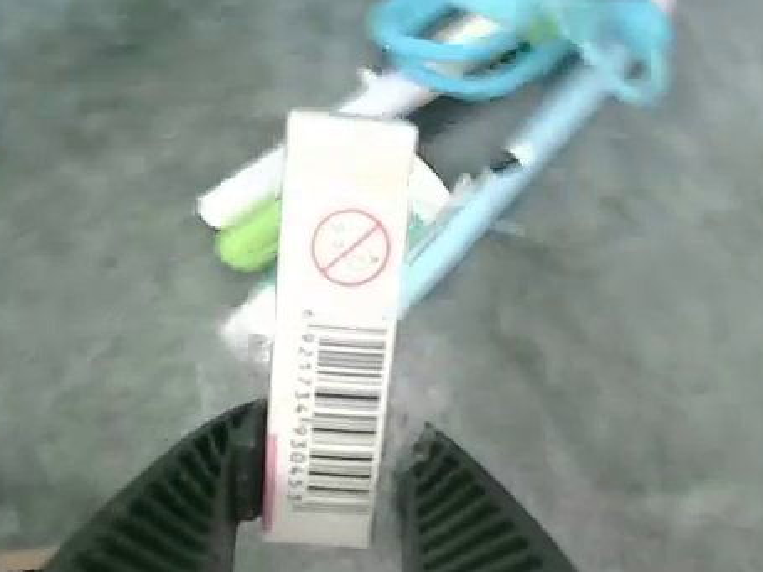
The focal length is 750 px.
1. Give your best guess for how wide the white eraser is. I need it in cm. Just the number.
1.7
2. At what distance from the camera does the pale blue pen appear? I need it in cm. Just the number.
23.9
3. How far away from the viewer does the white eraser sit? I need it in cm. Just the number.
10.5
